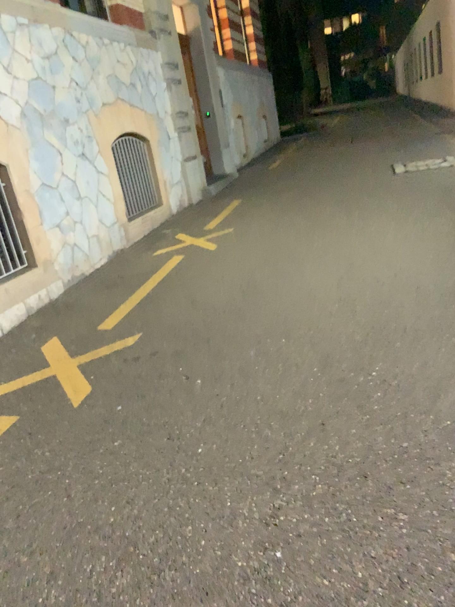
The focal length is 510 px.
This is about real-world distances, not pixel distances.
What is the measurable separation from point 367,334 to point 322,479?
4.35ft

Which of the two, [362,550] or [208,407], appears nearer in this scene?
[362,550]

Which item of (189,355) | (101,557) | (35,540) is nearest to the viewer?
(101,557)

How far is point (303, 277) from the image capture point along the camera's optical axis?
4414 mm

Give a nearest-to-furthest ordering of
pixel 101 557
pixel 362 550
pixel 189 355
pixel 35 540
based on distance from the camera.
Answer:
pixel 362 550 < pixel 101 557 < pixel 35 540 < pixel 189 355

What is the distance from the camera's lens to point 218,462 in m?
2.31

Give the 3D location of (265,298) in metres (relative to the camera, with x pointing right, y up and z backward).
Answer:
(0.32, -0.02, -4.10)

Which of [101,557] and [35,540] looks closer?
[101,557]

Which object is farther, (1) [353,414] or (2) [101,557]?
(1) [353,414]

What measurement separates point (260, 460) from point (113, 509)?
0.66 m

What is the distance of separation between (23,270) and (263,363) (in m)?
2.81

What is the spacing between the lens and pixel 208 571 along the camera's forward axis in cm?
176

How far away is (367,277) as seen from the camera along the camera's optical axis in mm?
4117

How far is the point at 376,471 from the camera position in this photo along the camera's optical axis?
2.08 m

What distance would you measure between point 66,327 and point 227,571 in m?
2.98

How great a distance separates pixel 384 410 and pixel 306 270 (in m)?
2.24

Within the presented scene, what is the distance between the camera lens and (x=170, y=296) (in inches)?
177

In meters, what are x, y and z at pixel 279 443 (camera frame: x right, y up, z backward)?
(0.25, -0.68, -2.36)

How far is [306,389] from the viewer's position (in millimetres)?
2762

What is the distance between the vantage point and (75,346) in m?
3.85

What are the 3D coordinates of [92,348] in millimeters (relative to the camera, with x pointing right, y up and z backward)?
(-986, -380, -3732)

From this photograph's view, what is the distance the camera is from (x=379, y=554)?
172 centimetres

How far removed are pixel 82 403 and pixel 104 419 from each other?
29cm
